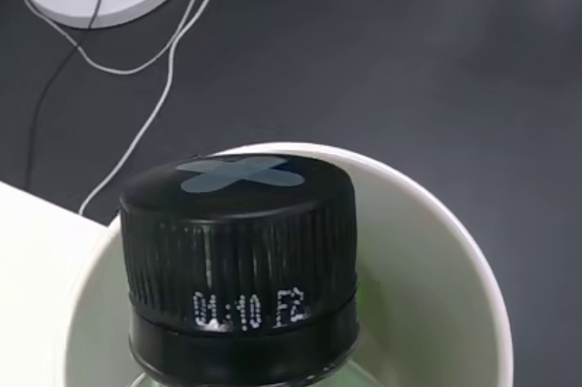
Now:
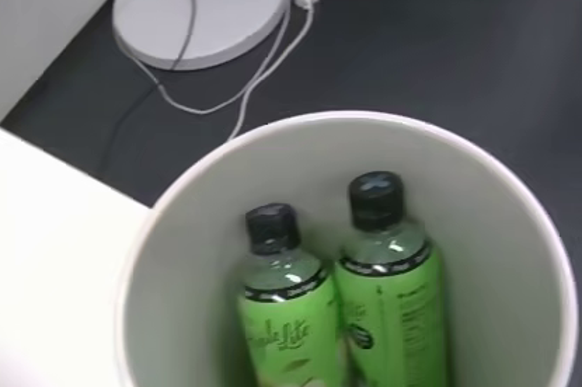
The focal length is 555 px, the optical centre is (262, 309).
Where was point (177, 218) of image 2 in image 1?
[106, 275]
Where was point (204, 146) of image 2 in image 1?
[135, 110]
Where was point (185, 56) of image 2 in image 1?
[102, 12]
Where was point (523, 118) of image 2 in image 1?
[457, 47]
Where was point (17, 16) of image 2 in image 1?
out of view
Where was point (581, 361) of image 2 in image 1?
[531, 290]
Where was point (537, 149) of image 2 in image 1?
[474, 78]
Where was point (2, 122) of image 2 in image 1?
out of view
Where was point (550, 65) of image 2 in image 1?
out of view
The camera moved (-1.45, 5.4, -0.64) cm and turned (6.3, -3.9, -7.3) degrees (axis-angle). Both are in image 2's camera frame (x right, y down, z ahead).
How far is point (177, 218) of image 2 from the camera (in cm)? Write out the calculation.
In image 1: (106, 275)
Lens distortion: small
Without the rotation = (106, 275) rotated by (-6.3, 3.9, 7.3) degrees = (148, 319)
Disparity in y = 319 - 218 = 101 px
Pixels from centre = 319 - 309 = 10 px
Depth = (focal length × move down - pixels from centre × move ahead) / disparity = (555 × 5.4 - 10 × (-0.64)) / 101 = (2997 - (-6.4)) / 101 = 3003.4 / 101 = 29.7 cm
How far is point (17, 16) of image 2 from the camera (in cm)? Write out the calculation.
In image 1: out of view, so can't triangulate
Depth by eye ≈ 156.4 cm
